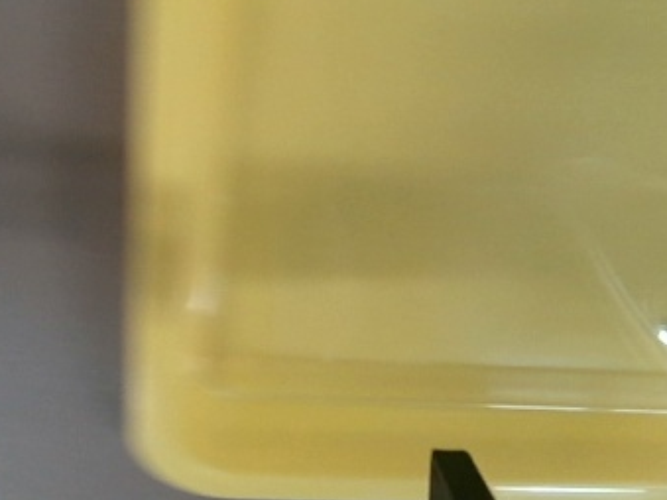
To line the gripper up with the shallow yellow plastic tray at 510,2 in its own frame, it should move 7.9cm right and 10.6cm up.
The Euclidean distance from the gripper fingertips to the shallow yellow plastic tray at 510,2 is 14.5cm.
